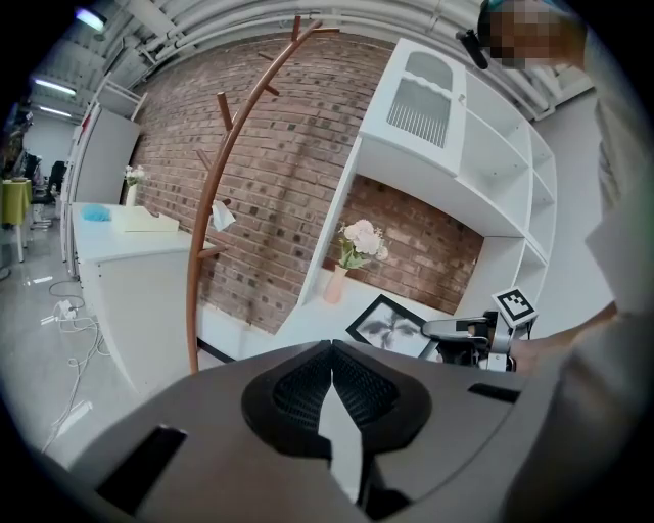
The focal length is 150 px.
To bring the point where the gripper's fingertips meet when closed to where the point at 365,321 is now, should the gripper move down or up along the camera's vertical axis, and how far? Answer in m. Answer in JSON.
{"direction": "down", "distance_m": 0.068}

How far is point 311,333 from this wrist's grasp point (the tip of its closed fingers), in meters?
0.258

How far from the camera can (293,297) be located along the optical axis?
767 mm

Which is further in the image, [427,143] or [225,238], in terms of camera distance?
[225,238]

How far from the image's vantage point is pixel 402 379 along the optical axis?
5.8 cm

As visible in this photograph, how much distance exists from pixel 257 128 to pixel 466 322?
3.725ft

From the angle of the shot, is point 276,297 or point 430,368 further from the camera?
point 276,297

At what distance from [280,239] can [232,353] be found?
79.4 cm

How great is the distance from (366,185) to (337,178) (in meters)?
0.136

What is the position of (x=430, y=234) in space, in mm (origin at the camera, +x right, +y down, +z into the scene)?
(492, -139, 668)

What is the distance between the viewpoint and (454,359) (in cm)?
19.2

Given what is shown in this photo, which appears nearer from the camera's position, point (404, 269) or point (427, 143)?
point (427, 143)

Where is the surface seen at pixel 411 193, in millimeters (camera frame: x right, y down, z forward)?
(344, -292, 574)

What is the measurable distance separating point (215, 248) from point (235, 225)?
47.1cm

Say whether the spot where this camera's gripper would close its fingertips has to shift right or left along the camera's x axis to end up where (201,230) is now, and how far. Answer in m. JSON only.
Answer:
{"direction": "left", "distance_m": 0.329}

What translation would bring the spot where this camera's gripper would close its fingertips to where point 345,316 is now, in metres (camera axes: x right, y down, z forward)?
(0.045, 0.119, 0.372)

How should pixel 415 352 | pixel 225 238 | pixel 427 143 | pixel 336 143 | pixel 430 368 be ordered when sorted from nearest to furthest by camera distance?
pixel 430 368, pixel 415 352, pixel 427 143, pixel 336 143, pixel 225 238

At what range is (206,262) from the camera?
2.559ft

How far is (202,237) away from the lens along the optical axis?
0.331m

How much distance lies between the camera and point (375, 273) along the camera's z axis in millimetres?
718

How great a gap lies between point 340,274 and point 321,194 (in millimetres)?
397

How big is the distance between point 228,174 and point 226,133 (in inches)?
21.66

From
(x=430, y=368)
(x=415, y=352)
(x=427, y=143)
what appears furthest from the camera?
(x=427, y=143)

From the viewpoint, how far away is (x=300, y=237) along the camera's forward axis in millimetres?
719

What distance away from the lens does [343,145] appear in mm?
637

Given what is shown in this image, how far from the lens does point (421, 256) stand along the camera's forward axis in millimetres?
689

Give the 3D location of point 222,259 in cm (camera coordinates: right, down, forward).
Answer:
(-60.0, -1.7, 76.9)
